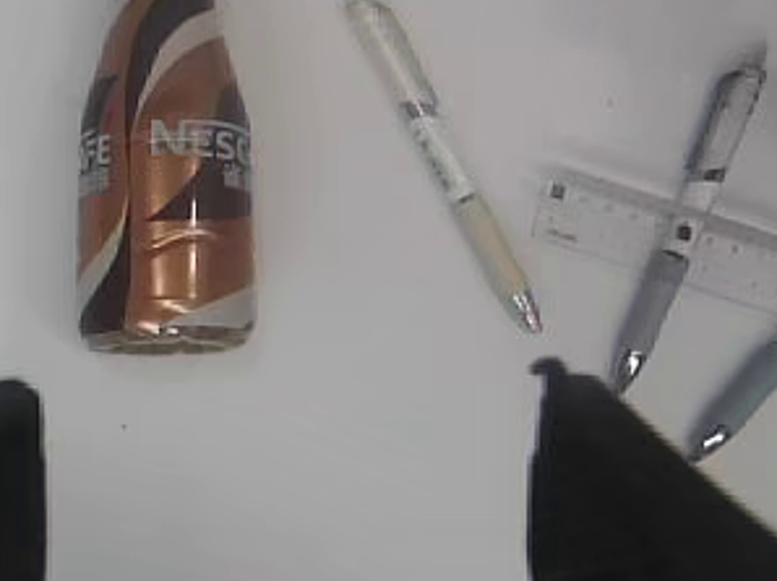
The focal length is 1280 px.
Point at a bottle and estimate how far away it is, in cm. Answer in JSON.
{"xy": [165, 123], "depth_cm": 40.5}
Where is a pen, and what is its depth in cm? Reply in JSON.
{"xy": [379, 29], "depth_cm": 47.3}
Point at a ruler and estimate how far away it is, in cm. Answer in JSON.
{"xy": [749, 267], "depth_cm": 47.7}
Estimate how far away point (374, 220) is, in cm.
46.7
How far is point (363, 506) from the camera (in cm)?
44.6
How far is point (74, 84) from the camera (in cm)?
45.8
